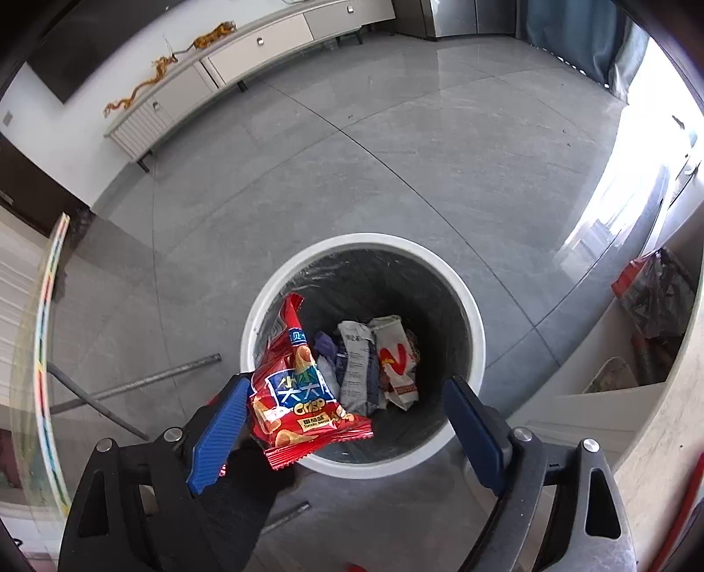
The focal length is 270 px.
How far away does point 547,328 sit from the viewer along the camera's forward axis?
436 millimetres

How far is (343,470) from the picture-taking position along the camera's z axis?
213mm

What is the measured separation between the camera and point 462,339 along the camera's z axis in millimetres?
254

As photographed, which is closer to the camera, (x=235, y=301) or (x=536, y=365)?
(x=536, y=365)

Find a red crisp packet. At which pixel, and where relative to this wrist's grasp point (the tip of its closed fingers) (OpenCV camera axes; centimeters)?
(299, 396), offset (-2.2, 0.2, -1.8)

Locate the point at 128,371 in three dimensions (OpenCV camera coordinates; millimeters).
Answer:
(-728, 216, 665)

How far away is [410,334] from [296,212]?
459mm

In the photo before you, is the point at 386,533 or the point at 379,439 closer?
the point at 379,439

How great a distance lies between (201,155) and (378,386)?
121.1cm

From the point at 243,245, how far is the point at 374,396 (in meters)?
0.53

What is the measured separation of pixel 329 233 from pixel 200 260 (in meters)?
0.40

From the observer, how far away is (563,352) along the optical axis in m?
0.41

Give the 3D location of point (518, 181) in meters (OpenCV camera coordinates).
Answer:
(0.449, -0.328, 0.550)

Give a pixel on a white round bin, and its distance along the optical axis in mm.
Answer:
(478, 335), 229 mm

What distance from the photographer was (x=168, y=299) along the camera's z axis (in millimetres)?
700

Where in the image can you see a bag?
(656,299)

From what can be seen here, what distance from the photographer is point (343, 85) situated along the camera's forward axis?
2.872 ft

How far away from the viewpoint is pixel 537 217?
1.673 feet

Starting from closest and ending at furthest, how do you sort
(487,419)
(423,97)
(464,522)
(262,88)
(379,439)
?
1. (487,419)
2. (379,439)
3. (464,522)
4. (423,97)
5. (262,88)

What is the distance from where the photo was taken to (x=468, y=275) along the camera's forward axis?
1.676 feet
